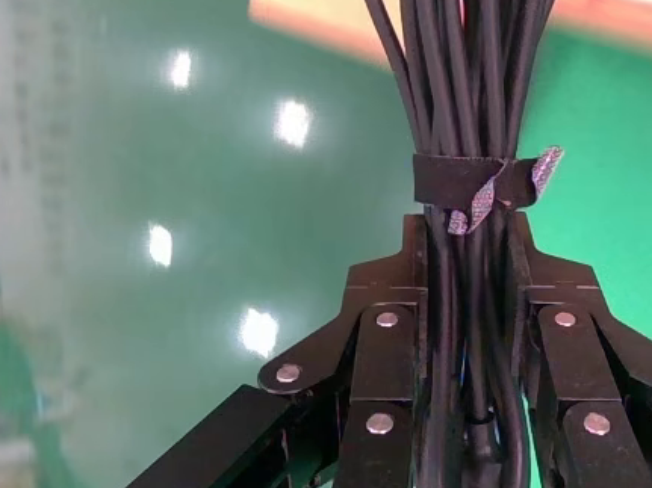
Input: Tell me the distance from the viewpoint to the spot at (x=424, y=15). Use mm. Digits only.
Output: 134
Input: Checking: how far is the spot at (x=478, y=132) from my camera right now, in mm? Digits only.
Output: 141
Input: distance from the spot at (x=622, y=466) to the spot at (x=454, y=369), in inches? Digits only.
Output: 2.6
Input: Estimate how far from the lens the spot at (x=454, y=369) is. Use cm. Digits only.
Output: 14.7
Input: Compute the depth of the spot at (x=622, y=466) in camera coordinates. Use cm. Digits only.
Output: 8.1
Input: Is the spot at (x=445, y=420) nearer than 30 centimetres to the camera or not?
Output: yes
